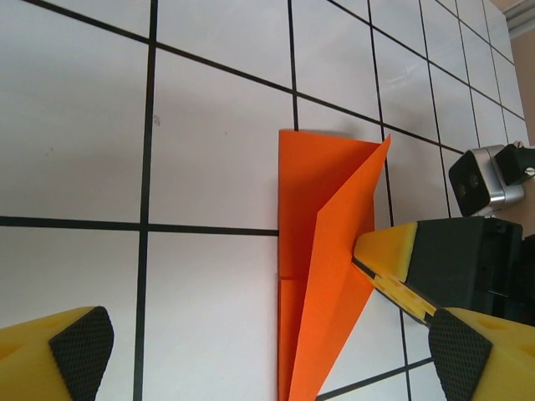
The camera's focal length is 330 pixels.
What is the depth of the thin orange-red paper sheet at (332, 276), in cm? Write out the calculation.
Physical span ≈ 15.8 cm
Edge pixels: (331, 366), (334, 137)
Apparent span = √((334 − 331)² + (366 − 137)²) = 229 px
Distance from the camera = focal length × physical span / apparent span = 330 × 15.8 / 229 = 22.8 cm
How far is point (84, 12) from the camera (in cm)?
16.0
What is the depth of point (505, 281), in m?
0.175
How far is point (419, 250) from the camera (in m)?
0.182
